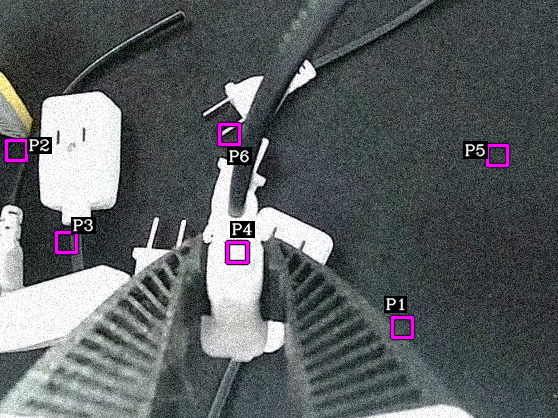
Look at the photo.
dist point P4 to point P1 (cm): 11.3
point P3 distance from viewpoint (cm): 23.9
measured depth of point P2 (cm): 25.5
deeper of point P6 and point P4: point P6
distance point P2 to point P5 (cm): 21.3
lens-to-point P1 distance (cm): 21.1
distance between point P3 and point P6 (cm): 8.5
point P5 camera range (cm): 22.4
